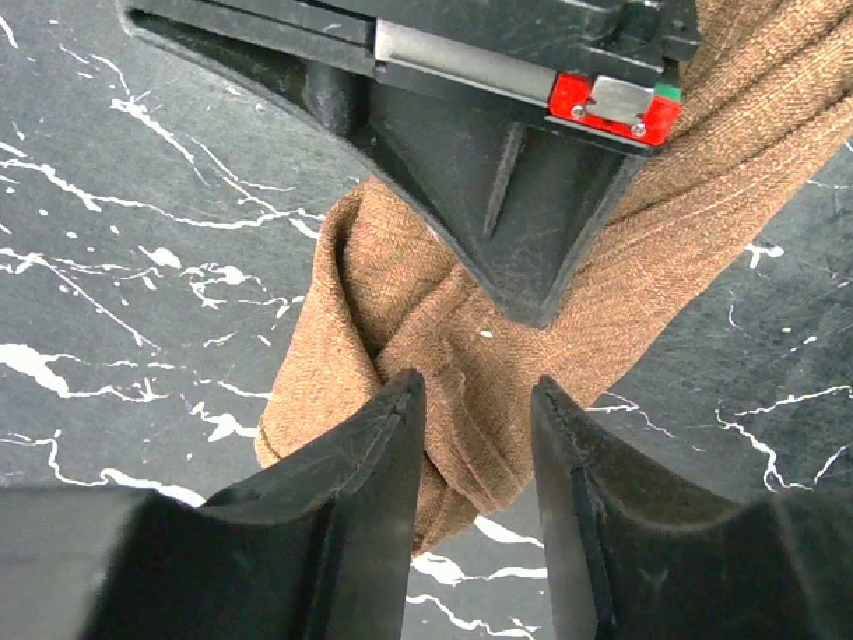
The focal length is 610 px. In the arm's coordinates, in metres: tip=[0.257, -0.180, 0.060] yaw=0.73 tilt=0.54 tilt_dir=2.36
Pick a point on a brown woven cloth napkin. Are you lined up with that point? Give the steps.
Brown woven cloth napkin: at (822, 38)
Going straight down, the gripper lands at: (481, 317)
Gap right in the picture ≈ 0.080 m
Gap up in the picture ≈ 0.080 m
Picture right, in the arm's axes = (cos(yaw), sin(yaw)) = (cos(0.73), sin(0.73)) = (0.745, 0.667)
Picture up, in the arm's axes = (-sin(yaw), cos(yaw)) = (-0.667, 0.745)
Move = gap right * picture right + gap up * picture up = 0.080 * (0.745, 0.667) + 0.080 * (-0.667, 0.745) = (0.006, 0.113) m
Goal = tip + move = (0.257, -0.180) + (0.006, 0.113) = (0.263, -0.067) m
Distance to move = sqrt(0.006^2 + 0.113^2) = 0.113 m
Lined up (within 0.02 m)? 0.113 >= 0.02, so no
